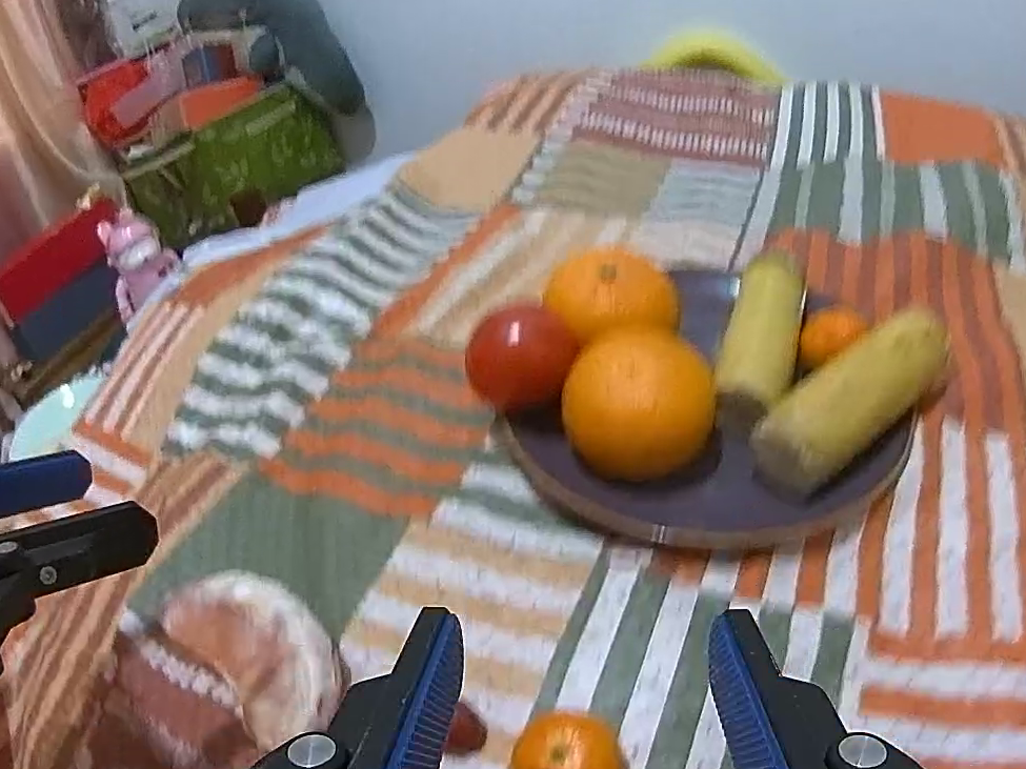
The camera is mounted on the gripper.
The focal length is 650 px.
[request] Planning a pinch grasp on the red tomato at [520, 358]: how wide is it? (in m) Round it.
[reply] The red tomato at [520, 358]: about 0.05 metres.
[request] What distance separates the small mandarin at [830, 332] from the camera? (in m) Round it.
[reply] I'd say 0.29 metres.
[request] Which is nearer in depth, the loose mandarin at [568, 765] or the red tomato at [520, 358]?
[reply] Should be the loose mandarin.
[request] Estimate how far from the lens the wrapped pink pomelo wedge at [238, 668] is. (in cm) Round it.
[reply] The wrapped pink pomelo wedge at [238, 668] sits about 22 centimetres away.
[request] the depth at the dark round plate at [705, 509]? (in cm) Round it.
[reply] Looks like 26 centimetres.
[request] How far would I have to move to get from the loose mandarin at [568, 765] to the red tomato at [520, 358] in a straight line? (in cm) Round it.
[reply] ~16 centimetres
